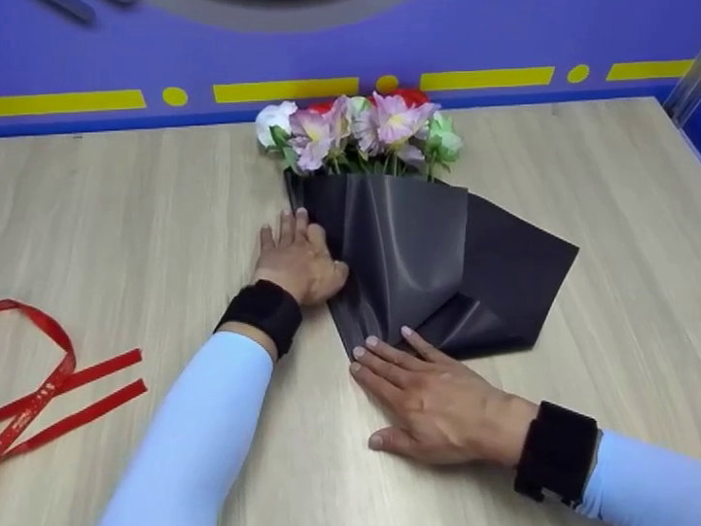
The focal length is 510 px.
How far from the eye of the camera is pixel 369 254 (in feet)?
2.143

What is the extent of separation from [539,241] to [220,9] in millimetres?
527

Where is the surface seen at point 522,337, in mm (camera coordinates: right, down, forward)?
(202, 87, 609)

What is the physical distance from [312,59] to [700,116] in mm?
666

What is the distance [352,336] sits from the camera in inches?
24.31

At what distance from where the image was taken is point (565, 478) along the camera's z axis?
0.442m

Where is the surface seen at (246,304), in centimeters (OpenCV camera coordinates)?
(-10.1, 3.9, 50.6)

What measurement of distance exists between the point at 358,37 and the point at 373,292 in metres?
0.372

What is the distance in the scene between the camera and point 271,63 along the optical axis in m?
0.743

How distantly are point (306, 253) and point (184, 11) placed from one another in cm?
35.9

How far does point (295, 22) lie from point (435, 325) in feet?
1.469

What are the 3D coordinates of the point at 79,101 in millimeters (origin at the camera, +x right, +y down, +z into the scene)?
(-396, -237, 743)

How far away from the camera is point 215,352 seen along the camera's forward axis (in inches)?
17.94

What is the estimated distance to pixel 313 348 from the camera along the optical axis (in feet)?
1.999

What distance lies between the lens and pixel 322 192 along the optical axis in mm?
700

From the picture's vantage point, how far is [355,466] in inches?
21.53

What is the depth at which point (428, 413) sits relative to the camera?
0.514 metres
